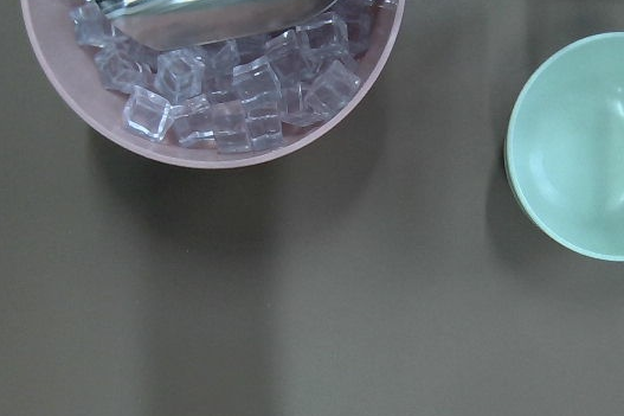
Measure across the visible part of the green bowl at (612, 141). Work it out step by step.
Real size ≈ 13.6 cm
Opposite edges: (612, 33), (612, 260)
Size in the image = 260 - 33 = 227 px
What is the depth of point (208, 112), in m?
0.327
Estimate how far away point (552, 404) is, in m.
0.382
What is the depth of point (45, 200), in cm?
38.1
